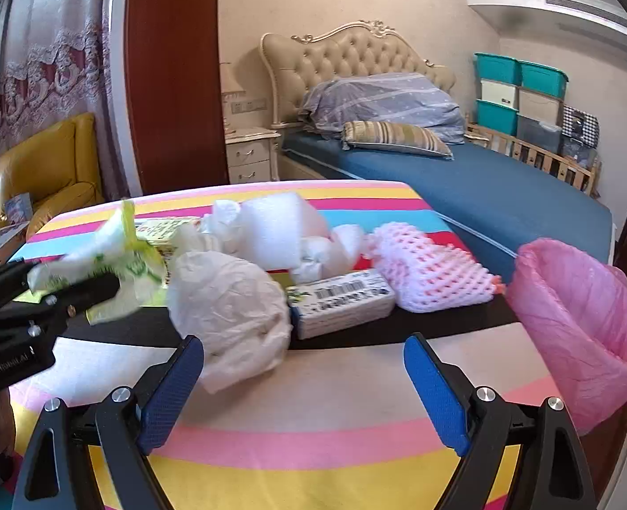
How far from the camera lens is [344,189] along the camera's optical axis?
434 mm

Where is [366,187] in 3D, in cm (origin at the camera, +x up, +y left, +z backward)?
(11.4, -9.0, -44.5)

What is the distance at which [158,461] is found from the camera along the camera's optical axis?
10.4 centimetres

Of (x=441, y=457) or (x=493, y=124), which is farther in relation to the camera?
(x=493, y=124)

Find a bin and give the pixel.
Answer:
(587,323)

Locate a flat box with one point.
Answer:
(343,303)

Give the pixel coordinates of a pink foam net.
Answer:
(427, 270)

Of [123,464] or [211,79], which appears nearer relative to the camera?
[123,464]

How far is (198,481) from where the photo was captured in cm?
9.9

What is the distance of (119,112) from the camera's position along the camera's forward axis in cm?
105.1

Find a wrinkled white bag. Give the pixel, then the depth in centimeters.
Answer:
[232, 314], 14.2 centimeters

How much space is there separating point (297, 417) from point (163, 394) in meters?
0.094

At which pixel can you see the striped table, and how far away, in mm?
(303, 417), 139 mm

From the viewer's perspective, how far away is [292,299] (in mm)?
186

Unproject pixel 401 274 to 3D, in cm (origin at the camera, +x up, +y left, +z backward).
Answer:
(-1.4, -6.5, -19.5)

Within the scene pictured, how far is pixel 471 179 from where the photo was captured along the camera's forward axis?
3.158 ft

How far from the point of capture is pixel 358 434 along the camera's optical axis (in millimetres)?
129

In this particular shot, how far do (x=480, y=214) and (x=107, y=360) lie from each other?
89.9cm

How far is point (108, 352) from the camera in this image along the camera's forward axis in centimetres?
16.5

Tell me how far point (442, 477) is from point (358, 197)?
14.62 inches

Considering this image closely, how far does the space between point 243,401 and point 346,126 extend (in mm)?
1465

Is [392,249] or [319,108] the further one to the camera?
[319,108]
